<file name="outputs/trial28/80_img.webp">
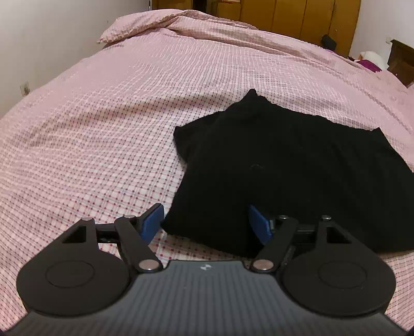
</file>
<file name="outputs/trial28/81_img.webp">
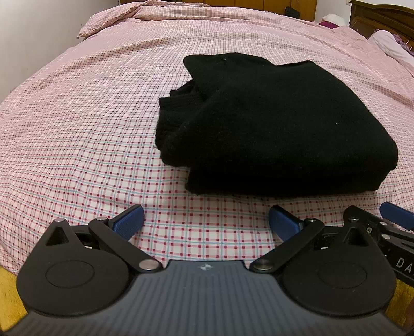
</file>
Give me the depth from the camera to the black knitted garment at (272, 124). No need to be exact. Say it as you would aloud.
Thirteen centimetres.
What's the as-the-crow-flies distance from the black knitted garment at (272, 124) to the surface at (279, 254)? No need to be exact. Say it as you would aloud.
Nine centimetres.
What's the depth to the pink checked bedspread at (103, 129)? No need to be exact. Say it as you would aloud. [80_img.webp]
Twenty-five centimetres.
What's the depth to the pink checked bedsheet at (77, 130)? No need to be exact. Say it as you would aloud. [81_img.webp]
Nineteen centimetres.
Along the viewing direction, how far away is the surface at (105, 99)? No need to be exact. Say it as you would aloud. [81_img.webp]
Twenty-three centimetres.
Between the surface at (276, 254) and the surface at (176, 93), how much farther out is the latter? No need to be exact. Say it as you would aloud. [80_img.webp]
Twenty-two centimetres.
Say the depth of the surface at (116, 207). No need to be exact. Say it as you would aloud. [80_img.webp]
Seventeen centimetres.
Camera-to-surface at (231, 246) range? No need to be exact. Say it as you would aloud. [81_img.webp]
Twelve centimetres.
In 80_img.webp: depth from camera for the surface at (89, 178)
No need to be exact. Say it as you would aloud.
Nineteen centimetres.
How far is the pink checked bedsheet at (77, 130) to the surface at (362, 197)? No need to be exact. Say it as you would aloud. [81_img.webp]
Thirty-two centimetres.
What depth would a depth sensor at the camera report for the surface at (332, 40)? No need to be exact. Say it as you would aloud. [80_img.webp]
One hundred seventy-nine centimetres.
